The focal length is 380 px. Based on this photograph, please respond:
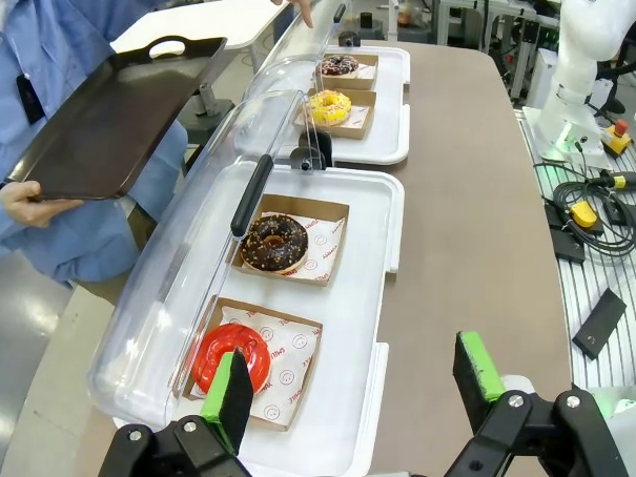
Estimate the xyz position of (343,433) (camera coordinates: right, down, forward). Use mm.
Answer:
(28, 208, 371)

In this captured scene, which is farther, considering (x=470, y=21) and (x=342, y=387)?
(x=470, y=21)

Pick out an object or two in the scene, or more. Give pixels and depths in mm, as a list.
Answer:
- red donut (257,351): 415 mm
- yellow donut (328,106): 735 mm

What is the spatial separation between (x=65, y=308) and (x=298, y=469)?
1.622 metres

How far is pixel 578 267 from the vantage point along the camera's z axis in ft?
2.353

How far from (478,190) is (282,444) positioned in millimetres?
527

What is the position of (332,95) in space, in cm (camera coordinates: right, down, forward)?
(3.1, -29.6, 75.0)

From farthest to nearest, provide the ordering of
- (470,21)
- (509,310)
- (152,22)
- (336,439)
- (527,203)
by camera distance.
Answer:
(470,21) → (152,22) → (527,203) → (509,310) → (336,439)

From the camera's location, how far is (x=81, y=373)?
1.292 meters

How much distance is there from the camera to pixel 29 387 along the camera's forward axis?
48.04 inches

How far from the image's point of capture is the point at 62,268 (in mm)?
514

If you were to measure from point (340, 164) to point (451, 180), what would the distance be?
0.204 meters

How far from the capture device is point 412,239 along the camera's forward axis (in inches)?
22.13

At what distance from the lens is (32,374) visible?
125.8cm

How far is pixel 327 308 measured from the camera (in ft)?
1.543

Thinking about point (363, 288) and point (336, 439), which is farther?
point (363, 288)

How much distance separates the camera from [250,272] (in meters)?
0.493

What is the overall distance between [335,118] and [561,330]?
0.548 metres
